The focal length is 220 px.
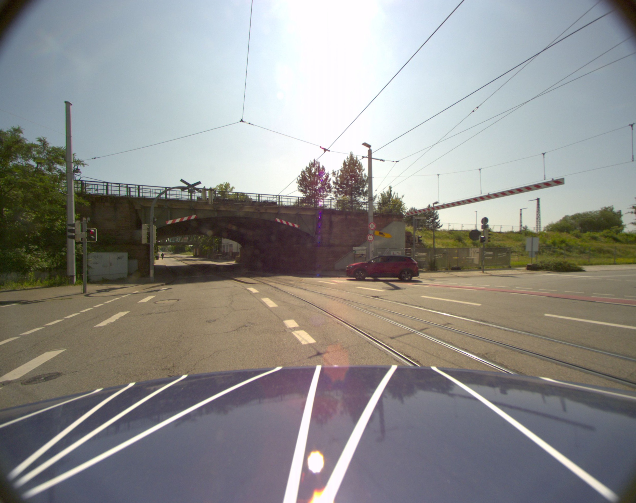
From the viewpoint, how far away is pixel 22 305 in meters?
8.07

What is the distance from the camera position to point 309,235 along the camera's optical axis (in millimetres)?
21320

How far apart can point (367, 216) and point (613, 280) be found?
52.5ft

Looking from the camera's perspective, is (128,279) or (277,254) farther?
(277,254)

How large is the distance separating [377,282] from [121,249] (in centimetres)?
1816

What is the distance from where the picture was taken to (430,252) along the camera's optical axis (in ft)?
64.0

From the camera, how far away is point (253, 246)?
35.5m

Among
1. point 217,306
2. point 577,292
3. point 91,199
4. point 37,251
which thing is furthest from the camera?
point 91,199

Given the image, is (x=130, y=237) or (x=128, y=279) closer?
(x=128, y=279)

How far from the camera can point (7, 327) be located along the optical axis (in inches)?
223

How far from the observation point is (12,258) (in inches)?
423

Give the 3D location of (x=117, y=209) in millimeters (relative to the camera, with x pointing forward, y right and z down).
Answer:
(16106, -14535, -3201)

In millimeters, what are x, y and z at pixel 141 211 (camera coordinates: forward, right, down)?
(17082, -13591, -3266)

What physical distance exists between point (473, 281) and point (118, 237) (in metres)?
24.1

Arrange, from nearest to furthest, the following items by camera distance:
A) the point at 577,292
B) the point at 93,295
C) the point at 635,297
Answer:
1. the point at 635,297
2. the point at 577,292
3. the point at 93,295

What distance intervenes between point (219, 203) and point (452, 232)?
42.0 meters

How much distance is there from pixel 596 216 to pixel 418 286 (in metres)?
106

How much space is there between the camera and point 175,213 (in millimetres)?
17906

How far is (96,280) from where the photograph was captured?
1328 centimetres

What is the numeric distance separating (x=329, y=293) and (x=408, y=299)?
9.97ft

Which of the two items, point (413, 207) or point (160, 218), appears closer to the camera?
point (160, 218)

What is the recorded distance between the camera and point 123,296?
10.2 meters

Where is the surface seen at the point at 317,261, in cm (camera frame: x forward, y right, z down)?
(2038, -17, 65)
